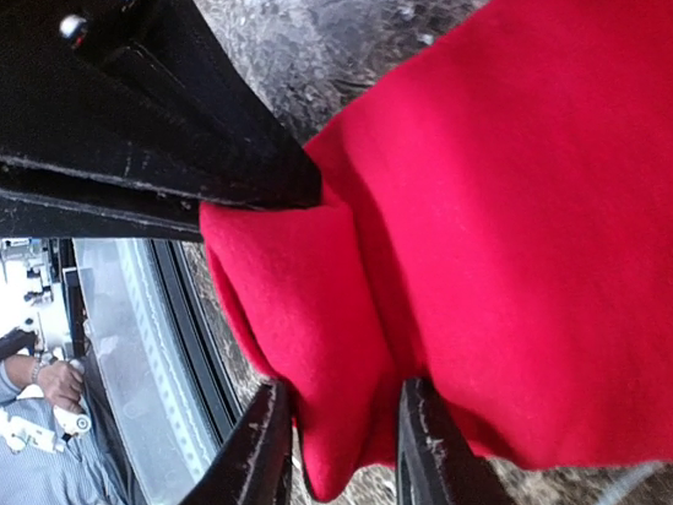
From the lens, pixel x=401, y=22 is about 8.0 cm away.
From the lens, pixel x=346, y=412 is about 7.8 cm away.
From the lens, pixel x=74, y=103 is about 5.2 cm away.
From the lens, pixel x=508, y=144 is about 6.2 cm away.
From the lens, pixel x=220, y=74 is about 8.0 cm away.
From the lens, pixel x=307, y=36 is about 10.4 cm away.
